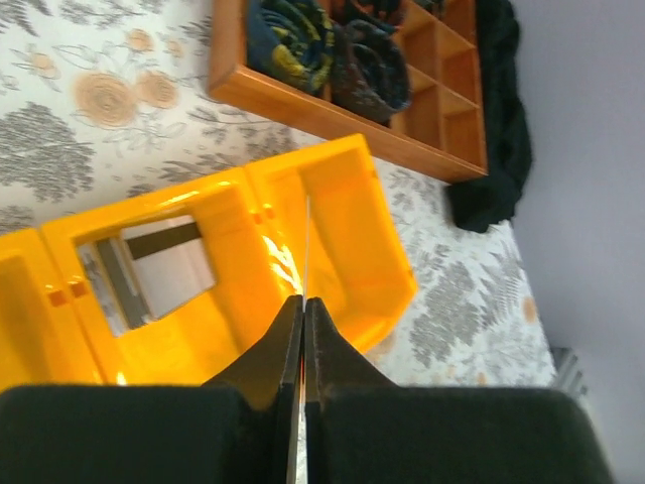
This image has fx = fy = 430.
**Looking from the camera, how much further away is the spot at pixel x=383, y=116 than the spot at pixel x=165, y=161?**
The spot at pixel x=383, y=116 is more remote from the camera than the spot at pixel x=165, y=161 by 7.8 centimeters.

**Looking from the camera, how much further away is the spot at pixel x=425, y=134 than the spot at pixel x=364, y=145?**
The spot at pixel x=425, y=134 is more remote from the camera than the spot at pixel x=364, y=145 by 14.9 centimeters.

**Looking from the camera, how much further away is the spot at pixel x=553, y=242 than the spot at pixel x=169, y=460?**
The spot at pixel x=553, y=242 is more remote from the camera than the spot at pixel x=169, y=460 by 67.8 centimeters.

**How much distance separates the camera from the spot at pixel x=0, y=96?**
The estimated depth of the spot at pixel x=0, y=96 from the camera is 25.9 centimeters.

